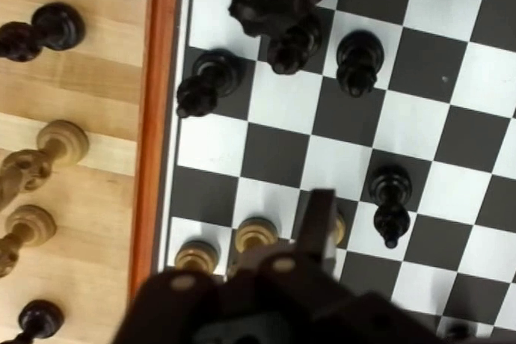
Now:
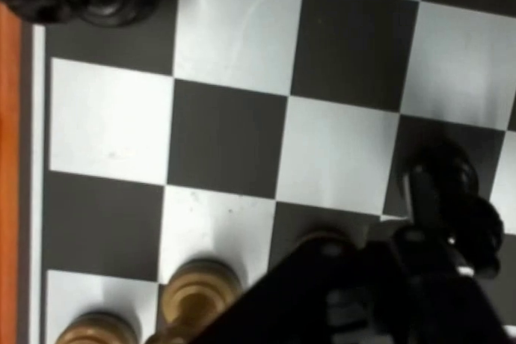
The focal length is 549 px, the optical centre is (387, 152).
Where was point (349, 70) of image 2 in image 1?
[345, 123]
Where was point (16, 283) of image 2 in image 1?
[153, 222]
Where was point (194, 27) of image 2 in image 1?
[260, 96]
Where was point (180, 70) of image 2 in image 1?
[252, 118]
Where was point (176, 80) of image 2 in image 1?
[249, 123]
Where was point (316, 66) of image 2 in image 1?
[327, 120]
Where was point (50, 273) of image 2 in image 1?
[173, 218]
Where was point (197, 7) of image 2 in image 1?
[263, 85]
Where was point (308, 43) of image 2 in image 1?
[323, 107]
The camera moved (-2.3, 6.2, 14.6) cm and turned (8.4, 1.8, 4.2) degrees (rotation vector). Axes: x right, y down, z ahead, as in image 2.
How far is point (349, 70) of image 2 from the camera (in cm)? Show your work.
In image 1: (345, 123)
Lens distortion: small
With the camera's turn undone = (345, 123) rotated by (-8.4, -1.8, -4.2) degrees = (328, 207)
Parallax in y = 207 − 70 = 137 px
Pixels from centre = 207 − 152 = 55 px
Depth = (focal length × move down − pixels from centre × move ahead) ÷ parallax = (549 × 6.2 − 55 × 14.6) ÷ 137 = (3403.8 − 803) ÷ 137 = 2600.8 ÷ 137 = 19.0 cm
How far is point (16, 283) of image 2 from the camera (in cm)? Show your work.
In image 1: (153, 222)
Lens distortion: small
With the camera's turn undone = (153, 222) rotated by (-8.4, -1.8, -4.2) degrees = (133, 326)
Parallax in x = 133 − 16 = 117 px
Pixels from centre = 133 − 387 = -254 px
Depth = (focal length × move right − pixels from centre × move ahead) ÷ parallax = (549 × (-2.3) − (-254) × 14.6) ÷ 117 = (-1262.7 − (-3708.4)) ÷ 117 = 2445.7 ÷ 117 = 20.9 cm
